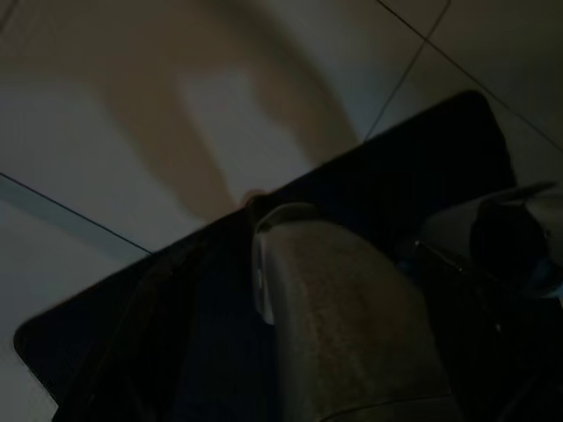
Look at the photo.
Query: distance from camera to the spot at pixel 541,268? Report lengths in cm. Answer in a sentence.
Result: The z-distance from the camera to the spot at pixel 541,268 is 27.9 centimeters.
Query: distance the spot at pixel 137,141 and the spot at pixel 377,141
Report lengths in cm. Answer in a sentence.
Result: The distance from the spot at pixel 137,141 to the spot at pixel 377,141 is 36.2 centimeters.
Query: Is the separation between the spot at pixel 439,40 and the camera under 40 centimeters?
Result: No.
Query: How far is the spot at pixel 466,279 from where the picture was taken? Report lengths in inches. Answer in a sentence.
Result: The z-distance from the camera to the spot at pixel 466,279 is 3.3 inches.
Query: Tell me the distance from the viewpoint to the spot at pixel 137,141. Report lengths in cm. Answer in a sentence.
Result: In this image, the depth of the spot at pixel 137,141 is roughly 49.2 centimeters.
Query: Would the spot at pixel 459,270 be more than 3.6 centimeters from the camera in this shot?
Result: Yes.
